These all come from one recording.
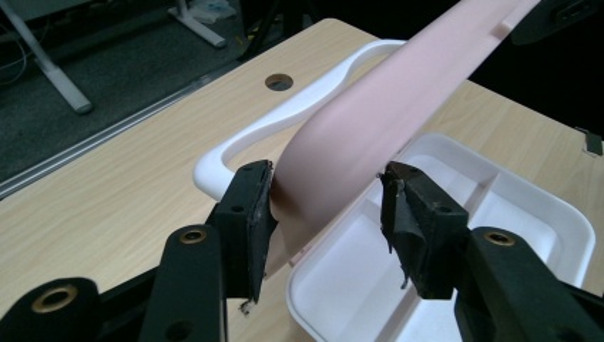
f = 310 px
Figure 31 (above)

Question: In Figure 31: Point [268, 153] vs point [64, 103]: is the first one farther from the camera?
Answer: no

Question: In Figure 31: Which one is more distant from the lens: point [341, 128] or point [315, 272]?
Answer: point [315, 272]

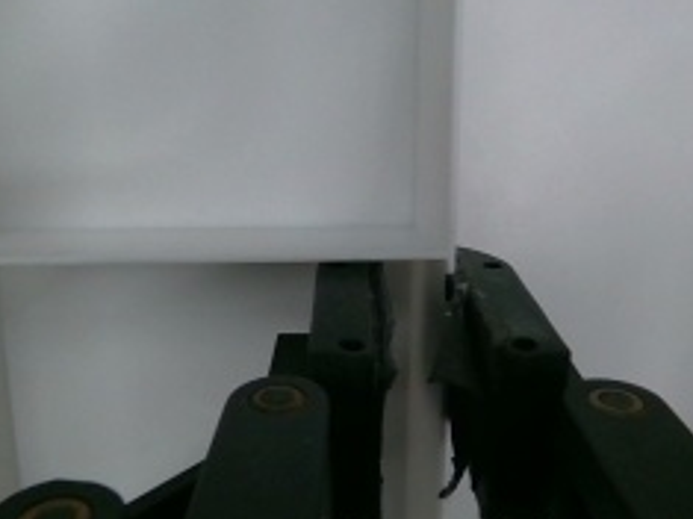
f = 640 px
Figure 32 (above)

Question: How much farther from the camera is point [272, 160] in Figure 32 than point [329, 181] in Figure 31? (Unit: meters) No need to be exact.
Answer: 0.03 m

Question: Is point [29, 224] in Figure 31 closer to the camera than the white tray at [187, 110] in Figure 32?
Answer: no

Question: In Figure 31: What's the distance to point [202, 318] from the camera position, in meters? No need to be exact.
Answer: 0.05 m

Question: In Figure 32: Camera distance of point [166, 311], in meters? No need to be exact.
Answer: 0.12 m

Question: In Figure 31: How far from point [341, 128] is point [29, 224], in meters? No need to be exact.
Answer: 0.45 m

